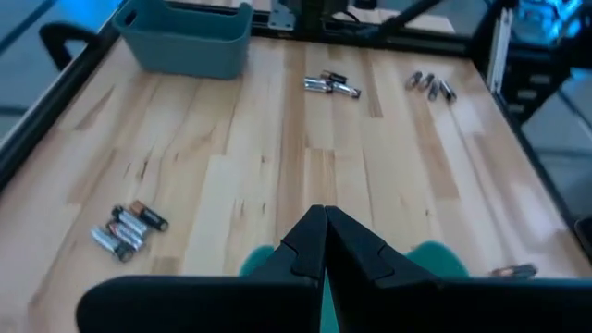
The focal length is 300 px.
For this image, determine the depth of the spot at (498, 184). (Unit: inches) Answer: About 16.8 in
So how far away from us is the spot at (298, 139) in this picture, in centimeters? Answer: About 44.2 cm
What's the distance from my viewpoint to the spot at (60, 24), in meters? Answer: About 0.490 m
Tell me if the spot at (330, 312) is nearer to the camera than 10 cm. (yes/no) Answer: No
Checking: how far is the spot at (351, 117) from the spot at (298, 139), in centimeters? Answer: About 10.1 cm
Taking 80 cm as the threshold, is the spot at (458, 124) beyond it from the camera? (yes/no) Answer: No
